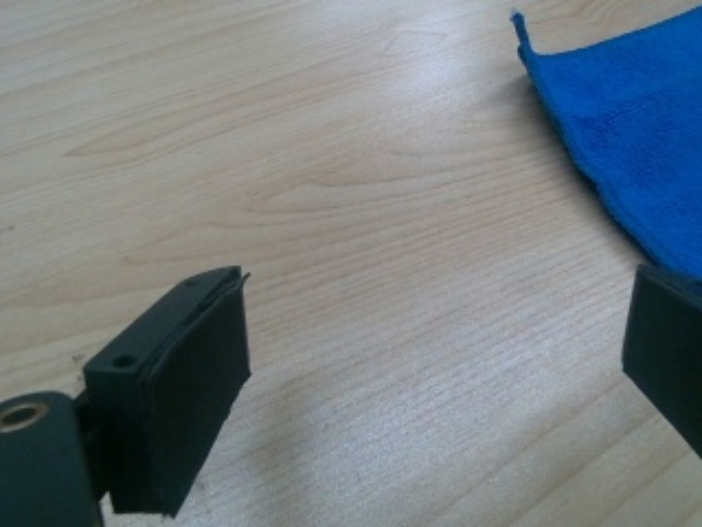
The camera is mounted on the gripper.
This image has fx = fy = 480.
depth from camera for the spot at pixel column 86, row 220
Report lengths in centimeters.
roughly 15.9 cm
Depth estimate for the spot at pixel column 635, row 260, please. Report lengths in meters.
roughly 0.140 m
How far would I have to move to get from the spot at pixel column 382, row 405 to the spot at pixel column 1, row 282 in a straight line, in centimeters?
roughly 11.9 cm
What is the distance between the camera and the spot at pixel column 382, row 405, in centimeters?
roughly 12.2 cm
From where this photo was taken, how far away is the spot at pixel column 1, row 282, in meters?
roughly 0.148 m
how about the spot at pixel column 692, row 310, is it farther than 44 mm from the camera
yes
